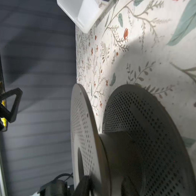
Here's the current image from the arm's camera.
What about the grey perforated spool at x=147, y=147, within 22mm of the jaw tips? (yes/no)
no

